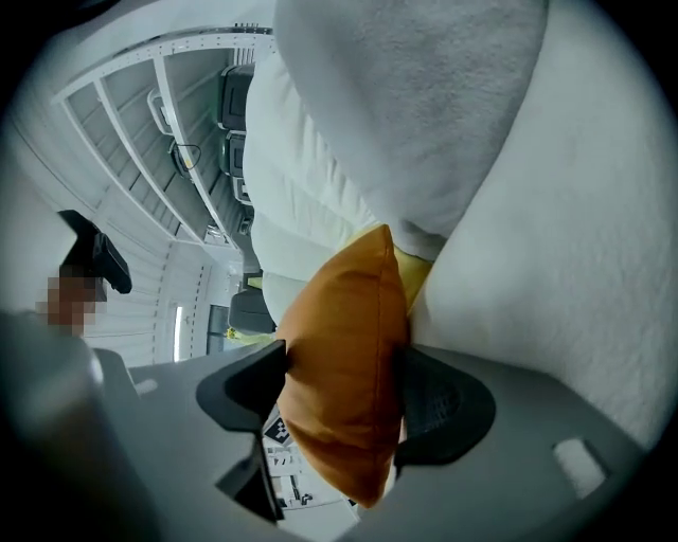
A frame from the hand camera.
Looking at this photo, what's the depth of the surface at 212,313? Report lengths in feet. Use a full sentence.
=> From where the picture was taken, the surface at 212,313 is about 13.0 feet away.
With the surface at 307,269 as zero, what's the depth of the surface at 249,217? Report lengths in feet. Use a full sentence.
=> Taking the surface at 307,269 as the reference, the surface at 249,217 is farther away by 3.1 feet.
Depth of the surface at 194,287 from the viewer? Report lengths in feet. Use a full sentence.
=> From the lens, the surface at 194,287 is about 11.7 feet away.
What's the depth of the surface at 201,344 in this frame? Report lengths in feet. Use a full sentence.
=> The distance between the lens and the surface at 201,344 is 11.6 feet.
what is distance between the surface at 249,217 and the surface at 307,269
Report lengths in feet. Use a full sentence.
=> From the surface at 249,217 to the surface at 307,269 it is 4.4 feet.
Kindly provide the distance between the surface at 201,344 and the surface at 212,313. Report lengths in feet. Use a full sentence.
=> The 3D distance between the surface at 201,344 and the surface at 212,313 comes to 3.2 feet.
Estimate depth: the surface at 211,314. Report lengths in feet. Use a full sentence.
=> Relative to the camera, the surface at 211,314 sits at a depth of 12.9 feet.
